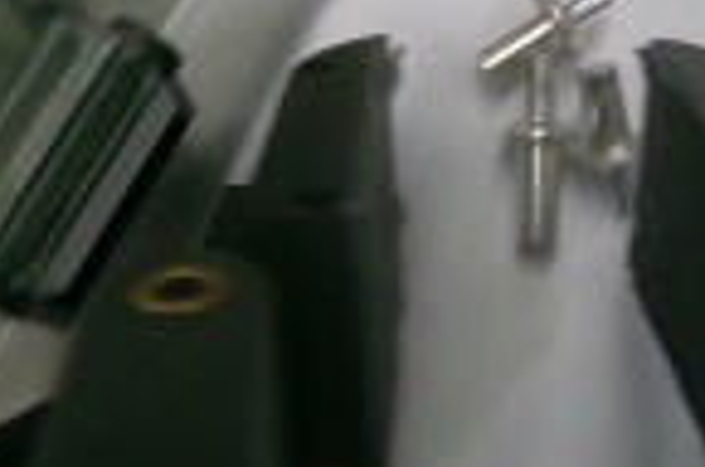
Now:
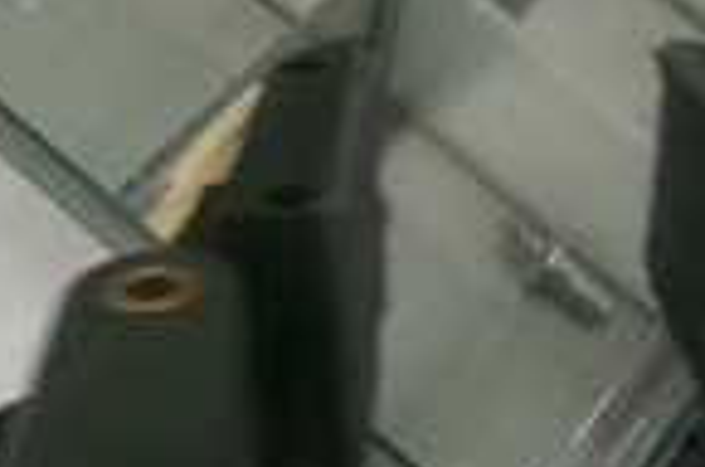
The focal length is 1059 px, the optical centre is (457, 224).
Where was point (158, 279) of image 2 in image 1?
on the gripper
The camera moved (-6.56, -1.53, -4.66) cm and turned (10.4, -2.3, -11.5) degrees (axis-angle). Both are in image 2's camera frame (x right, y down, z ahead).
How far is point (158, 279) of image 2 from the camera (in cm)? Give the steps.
Match in image 1: it moves with the camera, so can't triangulate
Depth ~ 7.7 cm
